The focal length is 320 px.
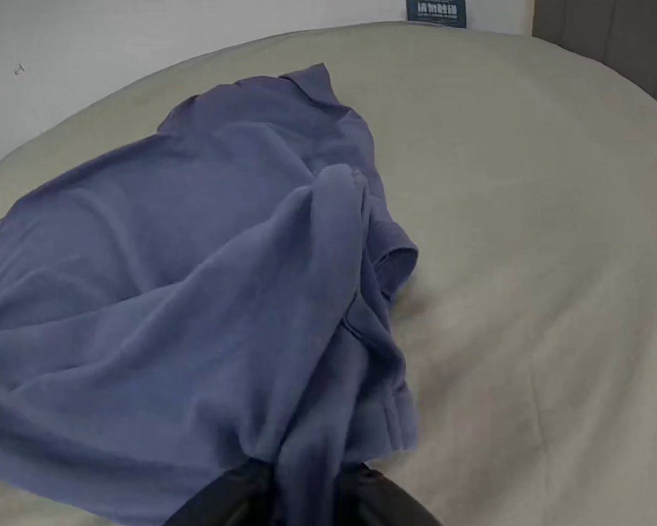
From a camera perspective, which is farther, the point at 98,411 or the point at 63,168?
the point at 63,168

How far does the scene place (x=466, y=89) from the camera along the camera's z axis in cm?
31.4

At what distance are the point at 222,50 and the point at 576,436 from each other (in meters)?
0.937

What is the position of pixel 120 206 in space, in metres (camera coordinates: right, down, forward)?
(-0.176, -0.056, 0.231)

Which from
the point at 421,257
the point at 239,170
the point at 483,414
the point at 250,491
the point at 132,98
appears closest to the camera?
the point at 250,491

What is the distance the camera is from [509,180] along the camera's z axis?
0.207 meters

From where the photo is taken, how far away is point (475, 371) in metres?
0.129

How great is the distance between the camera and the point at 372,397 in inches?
4.51

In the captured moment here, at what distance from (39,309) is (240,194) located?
7.29 inches

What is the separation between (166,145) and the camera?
26.4 centimetres

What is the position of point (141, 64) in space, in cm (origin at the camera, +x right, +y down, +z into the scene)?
(-53.2, -62.5, 72.7)

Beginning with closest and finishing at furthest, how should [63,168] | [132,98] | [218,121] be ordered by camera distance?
[218,121] < [63,168] < [132,98]

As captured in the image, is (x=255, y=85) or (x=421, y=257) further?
(x=255, y=85)

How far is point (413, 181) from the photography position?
0.695 ft

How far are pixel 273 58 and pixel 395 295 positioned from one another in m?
0.532

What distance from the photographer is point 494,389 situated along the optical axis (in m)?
0.123

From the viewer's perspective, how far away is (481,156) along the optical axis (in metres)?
0.226

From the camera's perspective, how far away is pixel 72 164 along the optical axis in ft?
1.203

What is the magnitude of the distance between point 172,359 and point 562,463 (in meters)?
0.193

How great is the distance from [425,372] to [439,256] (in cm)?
6.8

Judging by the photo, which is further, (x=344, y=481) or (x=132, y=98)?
(x=132, y=98)

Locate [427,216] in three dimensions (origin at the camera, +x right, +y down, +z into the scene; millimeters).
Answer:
(61, -30, 190)

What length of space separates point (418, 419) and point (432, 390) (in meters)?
0.015
